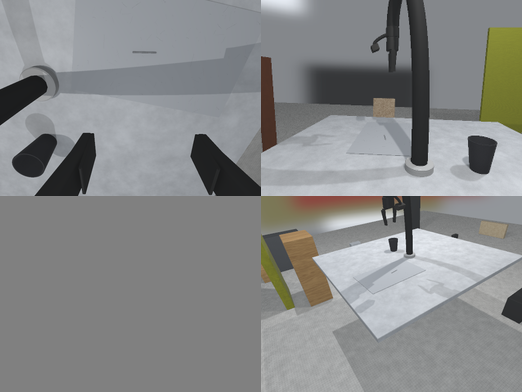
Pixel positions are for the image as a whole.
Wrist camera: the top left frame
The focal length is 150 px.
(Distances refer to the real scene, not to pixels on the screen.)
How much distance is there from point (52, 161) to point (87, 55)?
0.378 m

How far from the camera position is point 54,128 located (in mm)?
462

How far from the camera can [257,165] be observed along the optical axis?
4.694ft

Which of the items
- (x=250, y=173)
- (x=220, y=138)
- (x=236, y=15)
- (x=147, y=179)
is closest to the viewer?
(x=236, y=15)

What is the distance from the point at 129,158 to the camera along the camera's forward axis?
1.648 feet

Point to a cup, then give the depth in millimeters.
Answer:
(37, 151), 396 millimeters

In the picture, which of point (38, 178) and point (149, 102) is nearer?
point (149, 102)

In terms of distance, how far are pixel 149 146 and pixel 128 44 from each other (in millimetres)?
305

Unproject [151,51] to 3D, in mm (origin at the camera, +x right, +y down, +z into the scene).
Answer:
(49, -110, 366)

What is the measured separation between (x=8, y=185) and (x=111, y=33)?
65.5 centimetres

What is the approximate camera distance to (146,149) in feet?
1.592

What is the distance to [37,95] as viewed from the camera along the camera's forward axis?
344mm

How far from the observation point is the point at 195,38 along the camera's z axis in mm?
353

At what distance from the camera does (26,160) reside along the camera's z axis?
428 mm

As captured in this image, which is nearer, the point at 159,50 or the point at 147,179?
the point at 159,50

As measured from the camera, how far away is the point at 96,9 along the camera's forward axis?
1.095 ft

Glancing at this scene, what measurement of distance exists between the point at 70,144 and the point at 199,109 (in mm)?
401

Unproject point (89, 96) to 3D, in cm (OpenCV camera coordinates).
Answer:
(-11.2, -0.5, 41.7)
